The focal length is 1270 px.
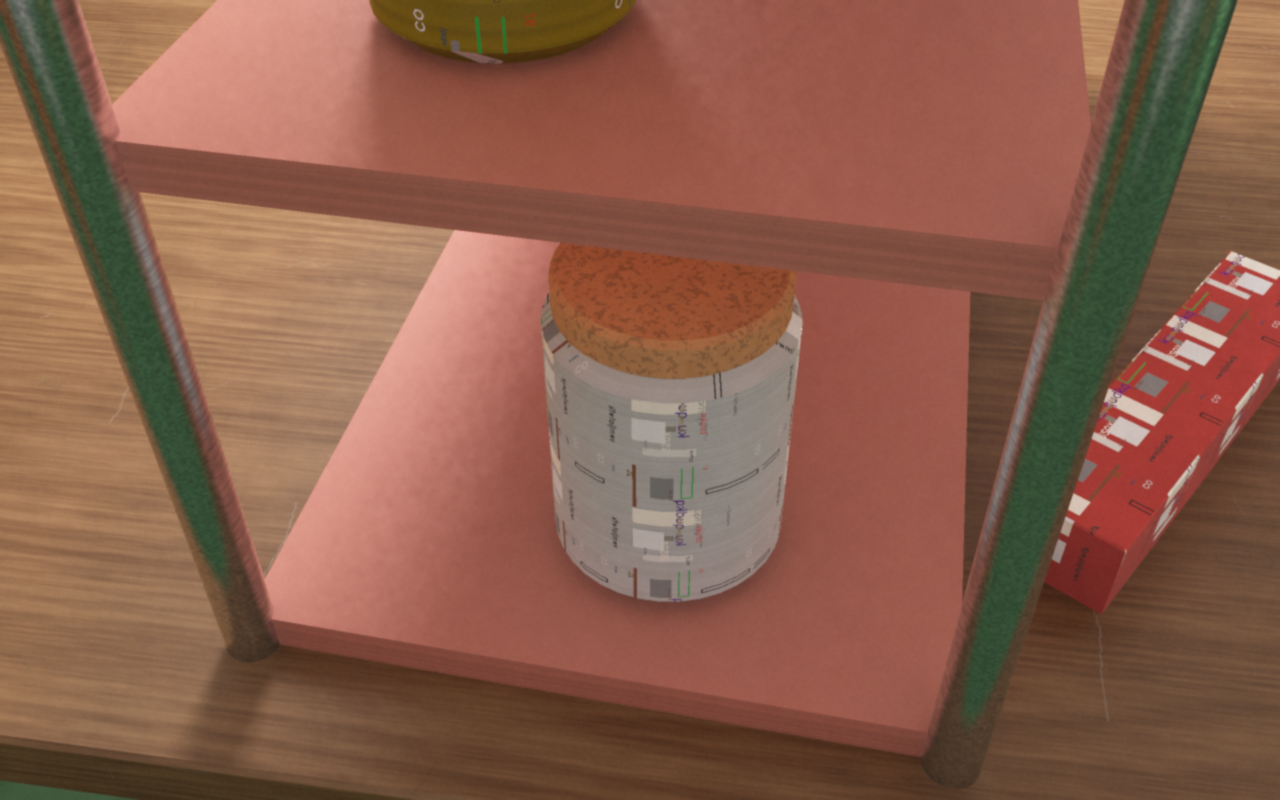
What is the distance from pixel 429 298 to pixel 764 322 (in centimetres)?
24.3

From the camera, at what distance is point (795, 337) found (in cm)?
39.9

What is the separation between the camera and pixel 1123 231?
0.263 m

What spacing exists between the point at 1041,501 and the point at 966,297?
10.76 inches

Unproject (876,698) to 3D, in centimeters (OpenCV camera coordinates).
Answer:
(7.9, 9.9, 42.0)

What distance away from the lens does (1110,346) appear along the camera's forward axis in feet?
0.935

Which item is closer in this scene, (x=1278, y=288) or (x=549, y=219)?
(x=549, y=219)

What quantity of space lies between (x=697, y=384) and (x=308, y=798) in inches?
7.59

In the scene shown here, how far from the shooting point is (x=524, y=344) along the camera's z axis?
55.5cm

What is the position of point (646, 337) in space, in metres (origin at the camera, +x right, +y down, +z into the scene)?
(0.002, -0.018, 0.370)

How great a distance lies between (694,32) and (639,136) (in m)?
0.058

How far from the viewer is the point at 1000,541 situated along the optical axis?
0.334m

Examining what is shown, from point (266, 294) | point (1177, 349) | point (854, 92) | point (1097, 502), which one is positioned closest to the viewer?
point (854, 92)

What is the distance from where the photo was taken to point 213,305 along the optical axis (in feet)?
1.968

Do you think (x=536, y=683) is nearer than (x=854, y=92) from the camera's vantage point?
No

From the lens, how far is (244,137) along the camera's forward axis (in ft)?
1.035

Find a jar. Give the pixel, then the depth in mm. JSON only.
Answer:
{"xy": [668, 416], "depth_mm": 382}

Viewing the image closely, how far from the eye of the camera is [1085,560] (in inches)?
17.87
